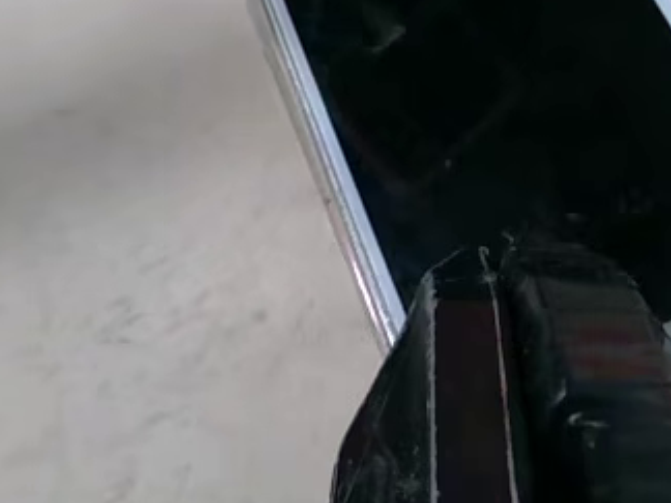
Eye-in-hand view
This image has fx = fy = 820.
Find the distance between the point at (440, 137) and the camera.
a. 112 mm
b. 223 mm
a. 112 mm
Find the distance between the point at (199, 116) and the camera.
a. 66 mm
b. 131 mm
b. 131 mm
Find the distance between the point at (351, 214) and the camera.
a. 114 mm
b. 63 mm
a. 114 mm
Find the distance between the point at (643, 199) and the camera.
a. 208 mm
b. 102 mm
b. 102 mm
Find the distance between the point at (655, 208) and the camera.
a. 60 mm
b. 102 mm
b. 102 mm
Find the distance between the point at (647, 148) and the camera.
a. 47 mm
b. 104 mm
b. 104 mm
